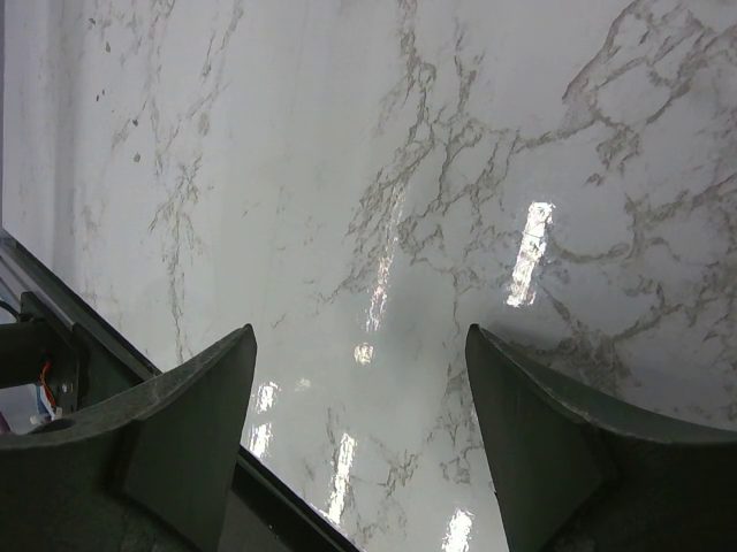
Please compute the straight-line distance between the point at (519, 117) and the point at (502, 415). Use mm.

90 mm

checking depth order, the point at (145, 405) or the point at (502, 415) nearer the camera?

the point at (145, 405)

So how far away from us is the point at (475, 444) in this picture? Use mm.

155 mm

